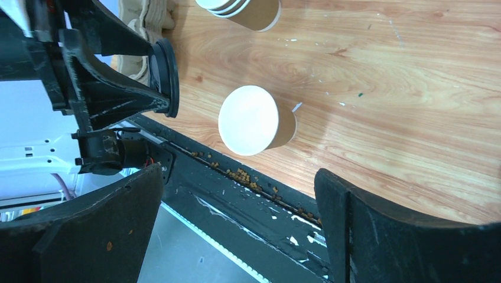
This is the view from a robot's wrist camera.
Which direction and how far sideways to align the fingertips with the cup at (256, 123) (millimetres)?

16 mm to the right.

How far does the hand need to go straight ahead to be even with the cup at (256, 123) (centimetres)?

13.3 cm.

